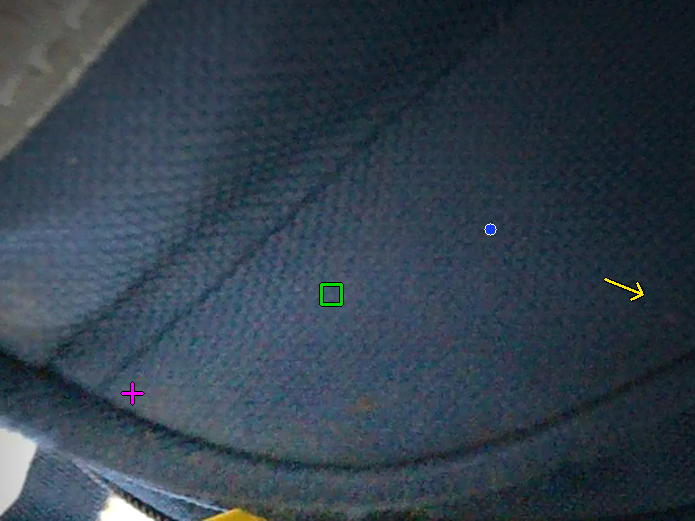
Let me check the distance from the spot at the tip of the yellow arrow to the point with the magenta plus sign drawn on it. around 54 mm
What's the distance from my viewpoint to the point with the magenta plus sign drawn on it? around 66 mm
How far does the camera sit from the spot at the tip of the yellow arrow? around 60 mm
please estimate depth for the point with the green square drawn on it around 61 mm
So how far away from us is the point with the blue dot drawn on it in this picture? around 59 mm
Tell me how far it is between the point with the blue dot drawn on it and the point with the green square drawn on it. around 17 mm
